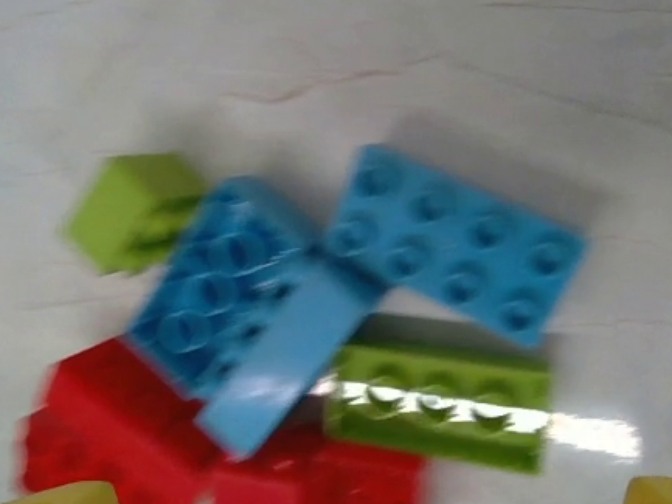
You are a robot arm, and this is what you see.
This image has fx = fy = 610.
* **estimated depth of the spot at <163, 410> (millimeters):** 200
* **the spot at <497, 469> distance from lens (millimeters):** 170
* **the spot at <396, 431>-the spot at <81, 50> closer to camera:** spot at <396, 431>
